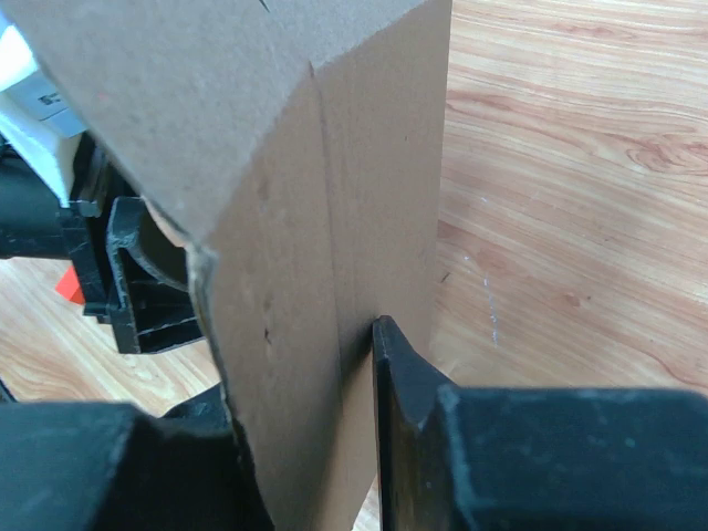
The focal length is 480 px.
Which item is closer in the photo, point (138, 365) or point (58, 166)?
point (58, 166)

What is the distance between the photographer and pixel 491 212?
0.289 metres

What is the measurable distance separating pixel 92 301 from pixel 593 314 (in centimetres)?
25.1

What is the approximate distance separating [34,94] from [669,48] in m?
0.341

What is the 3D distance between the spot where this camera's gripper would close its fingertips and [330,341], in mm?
45

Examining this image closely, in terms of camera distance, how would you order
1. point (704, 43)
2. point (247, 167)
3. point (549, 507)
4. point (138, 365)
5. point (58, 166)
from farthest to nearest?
point (138, 365) → point (704, 43) → point (58, 166) → point (247, 167) → point (549, 507)

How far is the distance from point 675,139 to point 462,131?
0.412 ft

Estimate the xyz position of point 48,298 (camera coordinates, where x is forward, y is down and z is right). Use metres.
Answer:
(0.410, 0.028, -0.260)

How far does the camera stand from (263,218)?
0.235ft

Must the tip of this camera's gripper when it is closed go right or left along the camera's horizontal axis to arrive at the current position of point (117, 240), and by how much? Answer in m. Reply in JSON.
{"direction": "left", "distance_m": 0.086}

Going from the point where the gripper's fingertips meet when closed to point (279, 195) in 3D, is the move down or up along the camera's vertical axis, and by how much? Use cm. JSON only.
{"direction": "up", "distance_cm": 2.8}

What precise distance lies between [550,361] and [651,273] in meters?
0.070

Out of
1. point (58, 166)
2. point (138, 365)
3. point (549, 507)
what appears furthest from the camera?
point (138, 365)

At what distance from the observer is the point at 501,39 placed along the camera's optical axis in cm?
34.0

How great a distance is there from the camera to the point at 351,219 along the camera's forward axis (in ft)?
0.345

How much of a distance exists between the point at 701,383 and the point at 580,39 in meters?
0.233

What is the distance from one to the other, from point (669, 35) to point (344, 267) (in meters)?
0.312

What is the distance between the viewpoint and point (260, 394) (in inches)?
2.94

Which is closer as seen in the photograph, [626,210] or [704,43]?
[626,210]

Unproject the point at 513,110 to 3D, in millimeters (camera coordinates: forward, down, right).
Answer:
(312, -104, 107)

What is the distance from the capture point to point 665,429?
3.2cm

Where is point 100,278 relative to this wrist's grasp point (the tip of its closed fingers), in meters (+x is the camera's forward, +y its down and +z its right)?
(0.067, -0.011, -0.113)

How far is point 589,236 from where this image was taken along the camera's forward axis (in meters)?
0.262

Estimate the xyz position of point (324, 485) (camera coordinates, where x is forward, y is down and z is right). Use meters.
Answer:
(0.112, 0.052, -0.007)

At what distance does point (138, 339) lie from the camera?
9.20 inches

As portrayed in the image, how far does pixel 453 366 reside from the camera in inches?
10.28

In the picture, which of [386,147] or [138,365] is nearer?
[386,147]
